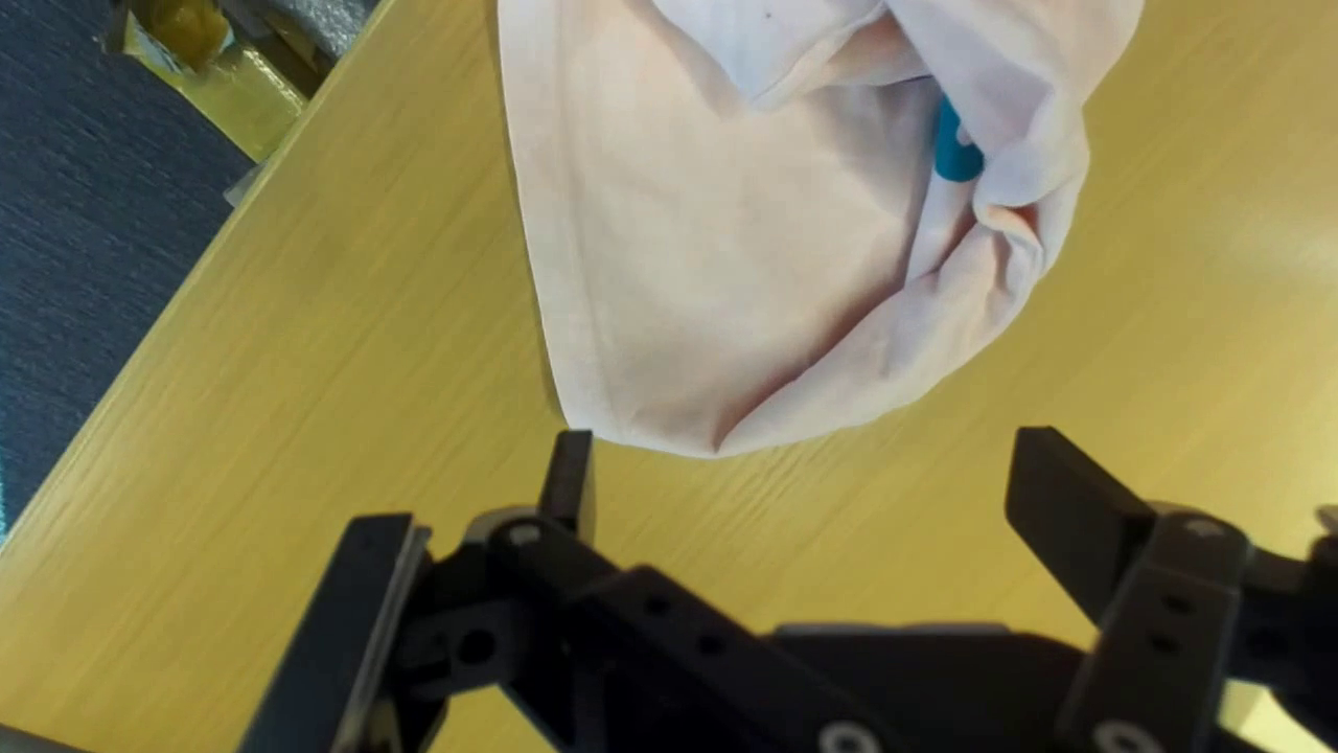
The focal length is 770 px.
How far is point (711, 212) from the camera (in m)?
0.27
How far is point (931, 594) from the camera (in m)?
0.37
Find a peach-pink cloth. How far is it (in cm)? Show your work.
Position in the image: (732, 230)
Opposite edges: (525, 229), (1068, 229)
Size in pixels = 1068 - 525 = 543 px
Physical size ≈ 18.8 cm
Depth = focal length × physical size / size in pixels = 770 × 18.8 / 543 = 26.7 cm
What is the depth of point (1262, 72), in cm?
29.7
